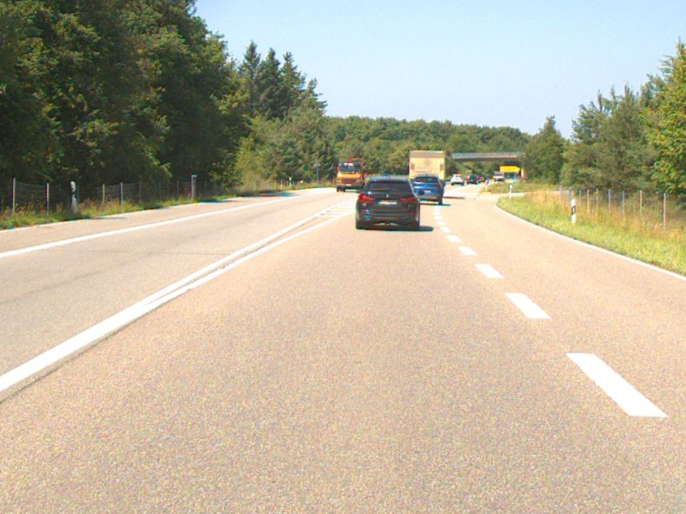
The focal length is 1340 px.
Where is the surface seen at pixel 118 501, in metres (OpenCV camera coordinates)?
(-1.04, 1.09, 6.39)

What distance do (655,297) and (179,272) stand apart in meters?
7.05

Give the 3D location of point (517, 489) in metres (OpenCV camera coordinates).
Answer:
(0.85, 1.08, 6.58)

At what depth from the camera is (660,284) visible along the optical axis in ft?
65.6

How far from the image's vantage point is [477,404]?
9.04 metres

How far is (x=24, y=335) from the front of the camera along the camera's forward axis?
12.4 metres

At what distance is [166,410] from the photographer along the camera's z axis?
872cm

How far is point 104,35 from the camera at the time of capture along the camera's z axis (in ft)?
220

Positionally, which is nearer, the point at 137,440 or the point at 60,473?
the point at 60,473

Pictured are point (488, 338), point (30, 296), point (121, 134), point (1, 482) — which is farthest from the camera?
point (121, 134)

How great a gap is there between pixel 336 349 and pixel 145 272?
8804mm

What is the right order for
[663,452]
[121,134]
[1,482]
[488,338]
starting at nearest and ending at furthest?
[1,482] → [663,452] → [488,338] → [121,134]

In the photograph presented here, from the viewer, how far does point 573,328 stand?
13.6 metres

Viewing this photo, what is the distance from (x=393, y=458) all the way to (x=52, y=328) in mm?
6482

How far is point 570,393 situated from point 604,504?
3.23 m

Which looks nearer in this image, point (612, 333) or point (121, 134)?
point (612, 333)

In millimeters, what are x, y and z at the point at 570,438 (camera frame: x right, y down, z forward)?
(1330, 1010, 7853)

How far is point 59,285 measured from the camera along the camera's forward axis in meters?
17.8

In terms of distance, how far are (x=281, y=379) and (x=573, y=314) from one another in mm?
5815

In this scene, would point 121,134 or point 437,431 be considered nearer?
point 437,431

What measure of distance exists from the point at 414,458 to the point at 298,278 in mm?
12298

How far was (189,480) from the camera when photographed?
6.75m

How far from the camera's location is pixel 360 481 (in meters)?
6.84
